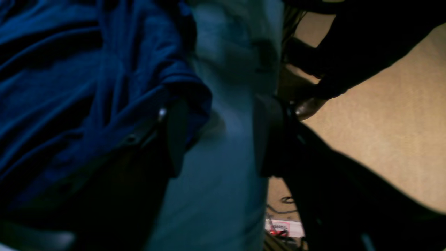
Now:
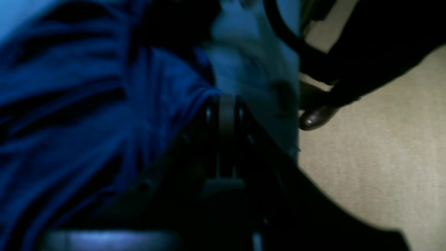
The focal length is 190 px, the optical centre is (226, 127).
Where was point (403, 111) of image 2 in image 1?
[386, 106]
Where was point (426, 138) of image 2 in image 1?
[407, 133]
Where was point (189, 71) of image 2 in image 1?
[173, 24]
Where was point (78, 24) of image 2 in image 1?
out of view
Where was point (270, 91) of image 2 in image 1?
[252, 48]
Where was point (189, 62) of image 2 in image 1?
[173, 16]
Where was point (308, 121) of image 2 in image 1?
[297, 112]
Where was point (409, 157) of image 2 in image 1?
[390, 150]
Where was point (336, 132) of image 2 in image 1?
[322, 124]
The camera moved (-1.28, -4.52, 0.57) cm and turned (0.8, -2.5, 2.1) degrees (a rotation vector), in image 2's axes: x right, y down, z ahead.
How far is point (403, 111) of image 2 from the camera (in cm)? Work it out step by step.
In image 1: (386, 106)
Lens distortion: small
Without the rotation = (386, 106) rotated by (-0.8, 2.5, -2.1) degrees = (400, 102)
Shift in y = 102 - 111 = -9 px, too small to triangulate
Depth ≈ 95.1 cm
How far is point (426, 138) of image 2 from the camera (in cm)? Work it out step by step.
In image 1: (407, 133)
Lens distortion: small
Without the rotation = (407, 133) rotated by (-0.8, 2.5, -2.1) degrees = (424, 129)
Shift in y = 129 - 138 = -9 px, too small to triangulate
Depth ≈ 91.5 cm
